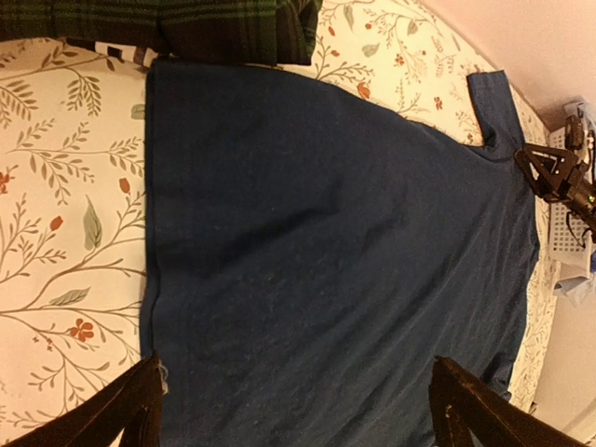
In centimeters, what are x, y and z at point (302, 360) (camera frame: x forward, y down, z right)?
(23.5, 11.2, 0.6)

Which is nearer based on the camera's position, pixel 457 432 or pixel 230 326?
pixel 457 432

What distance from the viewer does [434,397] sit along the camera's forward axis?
8.8 cm

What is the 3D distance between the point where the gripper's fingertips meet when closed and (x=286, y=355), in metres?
0.14

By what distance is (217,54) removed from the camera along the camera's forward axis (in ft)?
0.54

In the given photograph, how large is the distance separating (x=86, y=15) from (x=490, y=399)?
0.22 meters

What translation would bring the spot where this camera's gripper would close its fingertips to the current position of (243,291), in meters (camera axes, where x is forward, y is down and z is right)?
(0.118, -0.002, -0.036)

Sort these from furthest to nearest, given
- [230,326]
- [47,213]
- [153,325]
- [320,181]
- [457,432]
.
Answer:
1. [320,181]
2. [230,326]
3. [153,325]
4. [47,213]
5. [457,432]

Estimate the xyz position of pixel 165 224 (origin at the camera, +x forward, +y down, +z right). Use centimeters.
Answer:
(18.8, 0.4, -8.1)

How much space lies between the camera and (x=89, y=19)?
0.12m

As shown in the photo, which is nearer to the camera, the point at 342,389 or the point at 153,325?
the point at 153,325

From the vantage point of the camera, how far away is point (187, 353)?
0.633 ft

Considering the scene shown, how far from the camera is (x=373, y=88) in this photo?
27.4 centimetres

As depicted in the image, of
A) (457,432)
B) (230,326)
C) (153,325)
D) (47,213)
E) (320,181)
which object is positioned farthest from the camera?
(320,181)

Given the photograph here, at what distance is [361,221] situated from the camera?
0.26 meters

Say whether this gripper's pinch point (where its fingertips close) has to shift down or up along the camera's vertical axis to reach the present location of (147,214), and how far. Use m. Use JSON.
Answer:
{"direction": "up", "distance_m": 0.055}

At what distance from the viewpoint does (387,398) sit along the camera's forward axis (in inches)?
11.21

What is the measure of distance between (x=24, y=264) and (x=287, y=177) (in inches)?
7.43

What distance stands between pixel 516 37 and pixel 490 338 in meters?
0.46

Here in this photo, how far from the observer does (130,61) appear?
0.17 meters

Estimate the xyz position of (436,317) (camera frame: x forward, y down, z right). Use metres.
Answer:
(0.314, 0.107, 0.155)

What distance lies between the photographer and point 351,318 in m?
0.26

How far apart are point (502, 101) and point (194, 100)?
453mm

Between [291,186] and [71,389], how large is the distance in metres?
0.21

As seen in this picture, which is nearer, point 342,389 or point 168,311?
point 168,311

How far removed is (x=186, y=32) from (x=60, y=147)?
0.10 m

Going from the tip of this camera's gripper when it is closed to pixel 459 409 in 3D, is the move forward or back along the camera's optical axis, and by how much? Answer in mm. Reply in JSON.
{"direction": "back", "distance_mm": 21}
